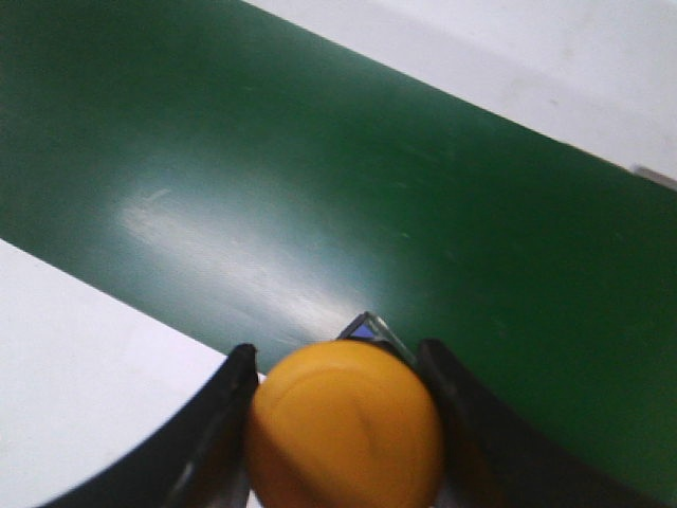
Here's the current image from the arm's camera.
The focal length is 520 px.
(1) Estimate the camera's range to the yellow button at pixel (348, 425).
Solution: approx. 93 mm
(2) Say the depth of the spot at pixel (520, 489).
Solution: approx. 63 mm
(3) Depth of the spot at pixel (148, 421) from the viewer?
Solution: approx. 281 mm
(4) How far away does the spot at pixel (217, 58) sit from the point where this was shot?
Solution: approx. 244 mm
